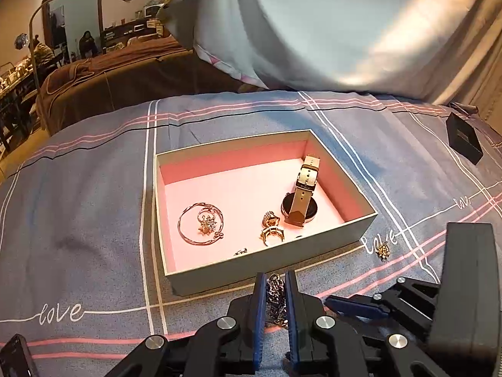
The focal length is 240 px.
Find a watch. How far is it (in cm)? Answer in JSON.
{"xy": [309, 171], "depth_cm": 22.9}
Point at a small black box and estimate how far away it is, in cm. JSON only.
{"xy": [466, 133], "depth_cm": 52.4}
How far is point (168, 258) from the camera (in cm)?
17.9
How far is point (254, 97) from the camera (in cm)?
41.8
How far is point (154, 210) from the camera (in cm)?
24.5
